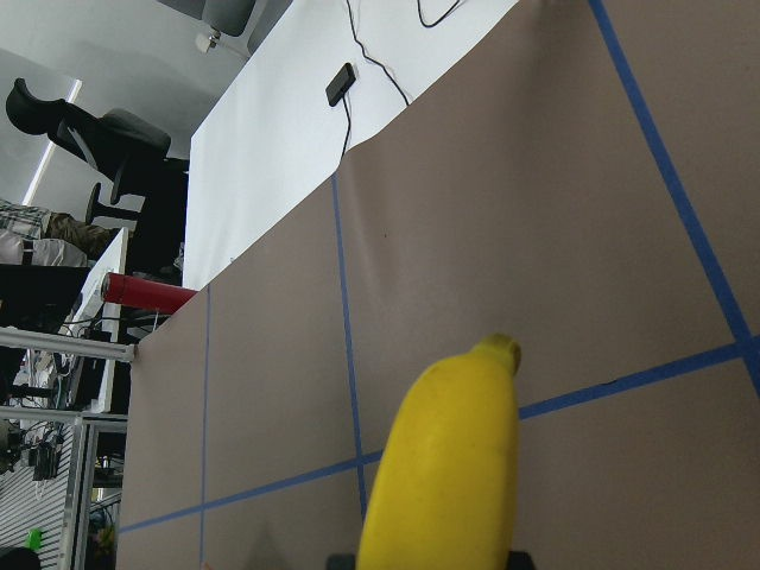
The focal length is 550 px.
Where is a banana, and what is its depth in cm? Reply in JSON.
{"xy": [442, 504], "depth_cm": 13.6}
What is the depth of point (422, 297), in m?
0.59
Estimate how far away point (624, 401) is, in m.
0.40
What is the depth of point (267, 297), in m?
0.85
